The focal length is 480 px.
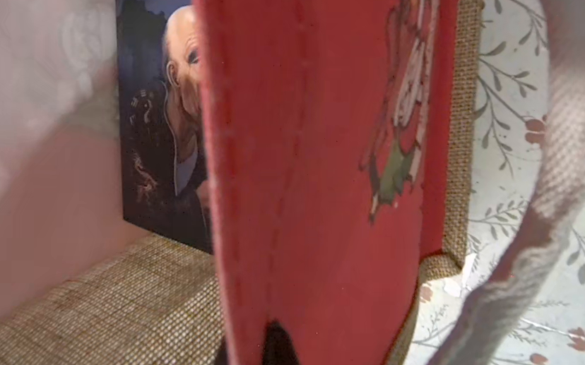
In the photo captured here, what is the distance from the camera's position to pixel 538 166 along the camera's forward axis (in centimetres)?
26.6

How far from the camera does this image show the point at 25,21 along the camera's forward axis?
22.4 cm

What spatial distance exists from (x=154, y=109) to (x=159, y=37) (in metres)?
0.037

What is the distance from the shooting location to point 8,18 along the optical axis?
218mm

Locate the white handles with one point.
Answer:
[567,84]

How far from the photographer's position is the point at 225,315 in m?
0.075

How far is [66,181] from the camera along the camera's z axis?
0.260m

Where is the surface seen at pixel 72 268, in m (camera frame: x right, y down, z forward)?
(-0.123, 0.043, 0.268)

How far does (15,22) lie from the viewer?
0.221 meters

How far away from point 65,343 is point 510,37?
261mm

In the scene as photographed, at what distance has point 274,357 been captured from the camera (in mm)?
89

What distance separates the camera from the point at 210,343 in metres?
0.216

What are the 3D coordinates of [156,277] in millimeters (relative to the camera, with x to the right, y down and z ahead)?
(-76, 46, 271)

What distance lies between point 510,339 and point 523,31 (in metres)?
0.164
